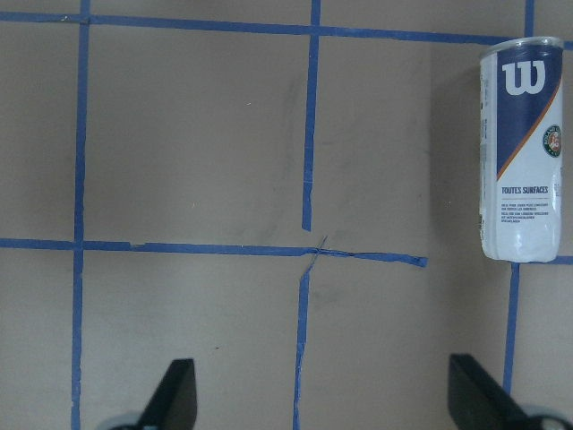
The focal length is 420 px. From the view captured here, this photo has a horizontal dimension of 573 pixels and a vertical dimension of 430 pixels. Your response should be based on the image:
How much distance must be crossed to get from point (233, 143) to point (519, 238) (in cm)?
30.1

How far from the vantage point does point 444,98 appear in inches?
17.87

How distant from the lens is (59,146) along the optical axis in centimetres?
43.6

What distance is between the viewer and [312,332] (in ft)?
1.478

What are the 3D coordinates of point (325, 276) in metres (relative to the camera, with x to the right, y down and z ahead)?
(0.041, 0.065, 0.450)

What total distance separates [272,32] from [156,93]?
0.458ft

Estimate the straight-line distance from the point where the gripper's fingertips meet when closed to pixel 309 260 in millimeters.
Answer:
289

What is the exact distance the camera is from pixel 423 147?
0.454 m

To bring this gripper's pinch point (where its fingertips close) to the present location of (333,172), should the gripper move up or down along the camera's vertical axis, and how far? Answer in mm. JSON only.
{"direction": "up", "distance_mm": 105}

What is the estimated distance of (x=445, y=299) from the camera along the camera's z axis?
1.499 ft

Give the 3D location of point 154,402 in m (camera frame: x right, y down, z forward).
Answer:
(-0.037, 0.052, 0.116)

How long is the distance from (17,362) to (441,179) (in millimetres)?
495

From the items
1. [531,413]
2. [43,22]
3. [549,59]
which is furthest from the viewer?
[531,413]

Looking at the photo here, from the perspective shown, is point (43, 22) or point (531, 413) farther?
point (531, 413)

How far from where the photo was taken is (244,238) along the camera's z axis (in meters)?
0.446

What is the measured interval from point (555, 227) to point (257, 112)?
0.315m

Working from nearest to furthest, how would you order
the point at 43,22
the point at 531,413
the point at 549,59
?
the point at 549,59, the point at 43,22, the point at 531,413

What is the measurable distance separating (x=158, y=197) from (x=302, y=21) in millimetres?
243

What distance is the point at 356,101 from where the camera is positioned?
1.473 feet

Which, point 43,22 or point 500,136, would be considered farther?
point 43,22

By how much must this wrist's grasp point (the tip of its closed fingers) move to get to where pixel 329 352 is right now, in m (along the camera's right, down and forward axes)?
(0.034, 0.090, 0.291)

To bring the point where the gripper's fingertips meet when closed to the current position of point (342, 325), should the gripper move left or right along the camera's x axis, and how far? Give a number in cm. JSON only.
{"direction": "right", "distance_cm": 4.7}

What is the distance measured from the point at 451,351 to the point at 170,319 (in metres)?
0.309

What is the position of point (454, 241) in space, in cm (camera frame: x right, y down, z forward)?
(18.3, 2.7, 45.7)

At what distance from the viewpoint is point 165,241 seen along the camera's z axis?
0.442m

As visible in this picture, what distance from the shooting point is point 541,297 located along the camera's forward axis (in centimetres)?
46.2
